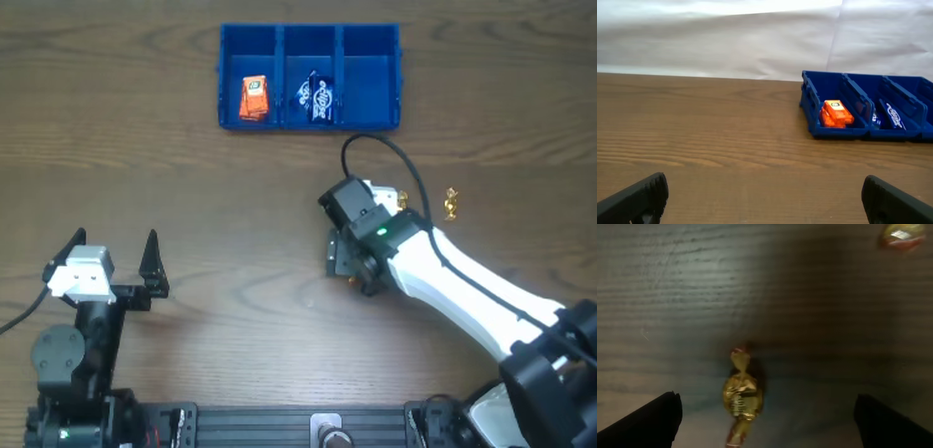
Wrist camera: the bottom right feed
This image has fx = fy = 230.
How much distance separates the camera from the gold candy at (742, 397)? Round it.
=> From the lens, the gold candy at (742, 397) is about 0.11 meters away.
